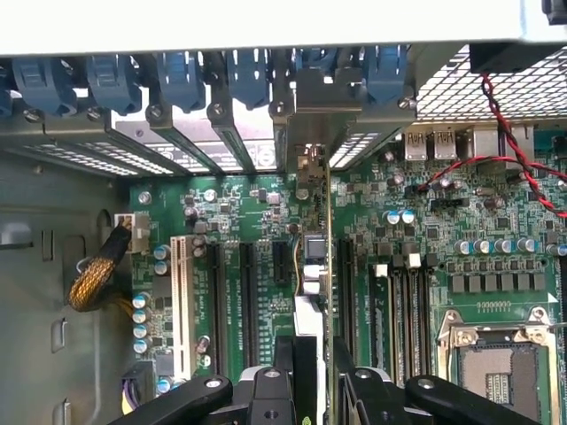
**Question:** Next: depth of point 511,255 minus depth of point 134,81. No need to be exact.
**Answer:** About 5 inches

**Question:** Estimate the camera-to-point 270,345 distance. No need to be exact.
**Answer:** About 9 inches

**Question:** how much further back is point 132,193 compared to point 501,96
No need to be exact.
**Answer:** About 3 inches

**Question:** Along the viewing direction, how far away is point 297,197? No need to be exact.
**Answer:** About 9 inches

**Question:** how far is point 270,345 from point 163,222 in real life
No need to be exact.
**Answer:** About 4 inches

